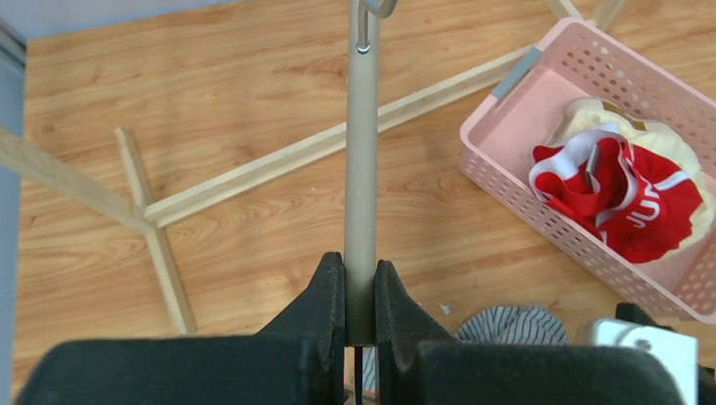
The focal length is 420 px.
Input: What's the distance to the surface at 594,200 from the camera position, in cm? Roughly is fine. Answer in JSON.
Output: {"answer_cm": 38}
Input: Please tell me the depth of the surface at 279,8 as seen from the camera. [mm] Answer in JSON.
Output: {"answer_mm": 603}
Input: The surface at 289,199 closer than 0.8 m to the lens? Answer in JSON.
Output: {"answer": true}
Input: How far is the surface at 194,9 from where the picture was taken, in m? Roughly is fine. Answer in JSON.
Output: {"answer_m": 0.61}
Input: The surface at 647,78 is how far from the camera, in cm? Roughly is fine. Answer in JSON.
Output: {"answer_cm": 46}
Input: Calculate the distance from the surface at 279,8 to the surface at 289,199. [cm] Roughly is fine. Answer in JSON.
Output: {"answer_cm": 29}
